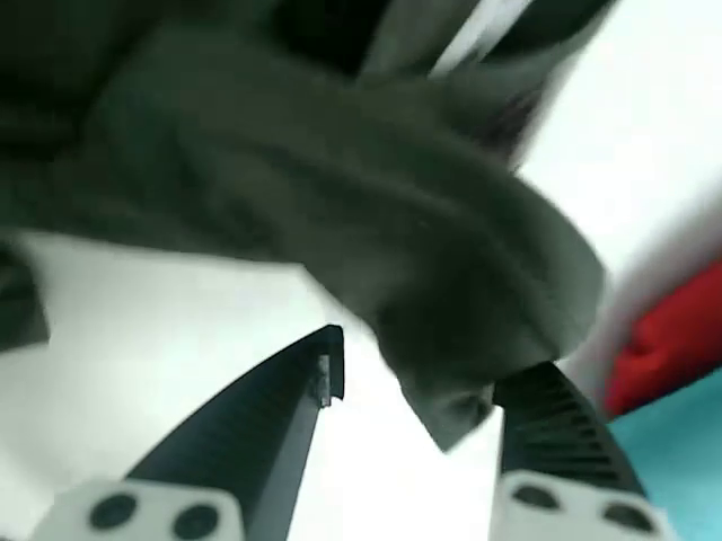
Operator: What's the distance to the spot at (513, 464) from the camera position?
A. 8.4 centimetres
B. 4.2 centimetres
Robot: A
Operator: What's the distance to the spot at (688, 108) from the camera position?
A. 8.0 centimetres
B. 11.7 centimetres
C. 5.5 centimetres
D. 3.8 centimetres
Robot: B
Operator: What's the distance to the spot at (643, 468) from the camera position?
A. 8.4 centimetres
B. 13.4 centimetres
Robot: B
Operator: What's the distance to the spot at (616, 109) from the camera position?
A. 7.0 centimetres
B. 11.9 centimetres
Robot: B
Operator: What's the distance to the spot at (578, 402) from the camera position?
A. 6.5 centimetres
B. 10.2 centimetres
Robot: B
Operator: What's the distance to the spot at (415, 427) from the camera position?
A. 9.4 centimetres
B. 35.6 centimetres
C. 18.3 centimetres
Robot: C
